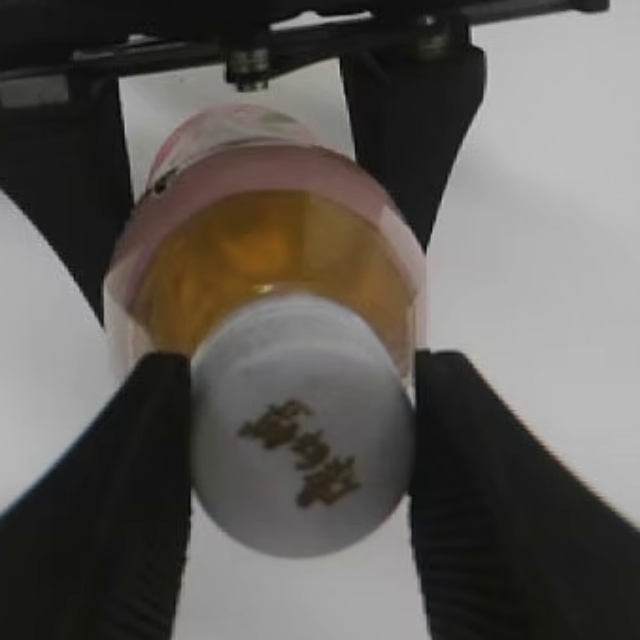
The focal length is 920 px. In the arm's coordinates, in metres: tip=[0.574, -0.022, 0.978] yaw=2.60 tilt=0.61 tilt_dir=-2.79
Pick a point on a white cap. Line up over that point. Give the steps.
White cap: pixel (301, 448)
Spot straight below the gripper: (305, 424)
Gap right in the picture: about -0.001 m
Gap up in the picture: about -0.003 m
Picture right, in the arm's axes = (cos(yaw), sin(yaw)) = (cos(2.60), sin(2.60)) = (-0.857, 0.516)
Picture up, in the arm's axes = (-sin(yaw), cos(yaw)) = (-0.516, -0.857)
Move = gap right * picture right + gap up * picture up = -0.001 * (-0.857, 0.516) + (-0.003) * (-0.516, -0.857) = (0.002, 0.002) m
Goal = tip + move = (0.574, -0.022) + (0.002, 0.002) = (0.576, -0.020) m
Distance to move = sqrt(0.002^2 + 0.002^2) = 0.003 m
Lined up to begin with (within 0.02 m)? 0.003 < 0.02, so yes
